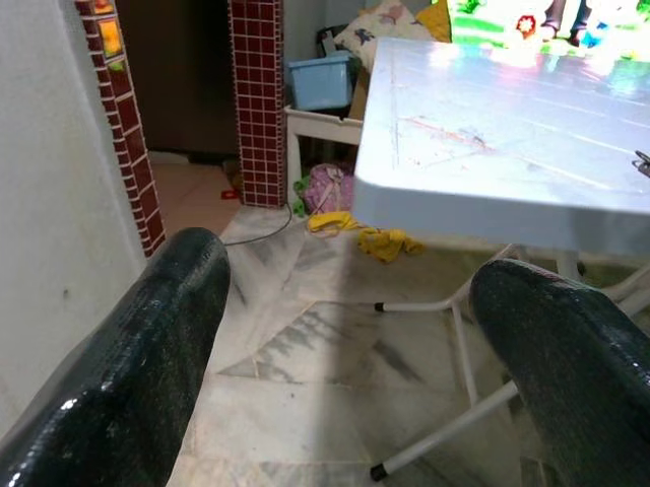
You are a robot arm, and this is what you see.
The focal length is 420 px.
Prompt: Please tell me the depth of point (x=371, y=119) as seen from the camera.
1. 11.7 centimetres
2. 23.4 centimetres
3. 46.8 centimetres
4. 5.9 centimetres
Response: 3. 46.8 centimetres

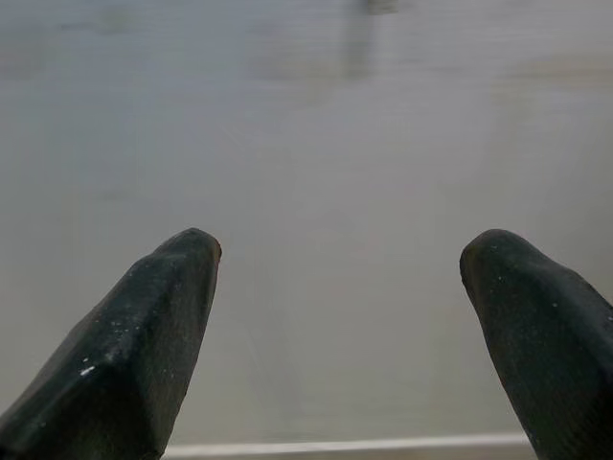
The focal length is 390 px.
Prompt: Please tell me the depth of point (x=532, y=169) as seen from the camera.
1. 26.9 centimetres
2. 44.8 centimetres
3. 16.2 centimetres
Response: 2. 44.8 centimetres

